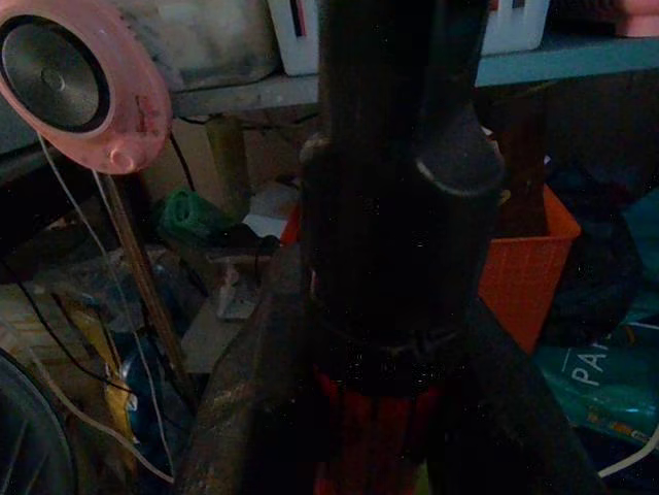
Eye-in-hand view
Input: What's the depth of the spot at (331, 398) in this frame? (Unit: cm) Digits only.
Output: 6.2
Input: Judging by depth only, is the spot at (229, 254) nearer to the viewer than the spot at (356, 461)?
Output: No.
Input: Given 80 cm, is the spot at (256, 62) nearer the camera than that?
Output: Yes.
